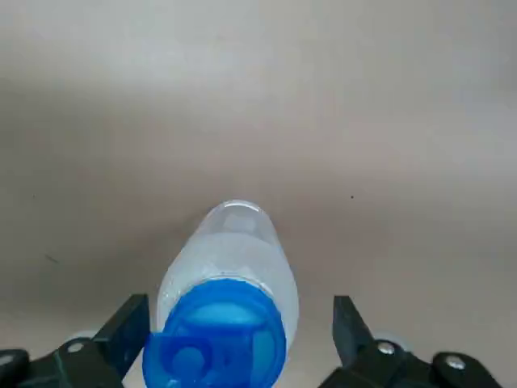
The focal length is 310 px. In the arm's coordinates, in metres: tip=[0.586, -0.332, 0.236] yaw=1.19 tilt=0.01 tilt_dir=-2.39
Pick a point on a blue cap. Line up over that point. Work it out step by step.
Blue cap: at (221, 339)
Spot straight below the gripper: (243, 300)
Error right in the image ≈ -0.005 m
Error up in the image ≈ 0.000 m
Image right, in the arm's axes = (cos(yaw), sin(yaw)) = (cos(1.19), sin(1.19)) = (0.372, 0.928)
Image up, in the arm's axes = (-sin(yaw), cos(yaw)) = (-0.928, 0.372)
Move = error right · image right + error up · image up = -0.005 · (0.372, 0.928) + 0.000 · (-0.928, 0.372) = (-0.002, -0.005) m
New position = tip + move = (0.586, -0.332) + (-0.002, -0.005) = (0.584, -0.337) m
Distance to move = √((-0.002)² + (-0.005)²) = 0.005 m
Lined up to begin with (within 0.02 m)? 0.005 < 0.02, so yes
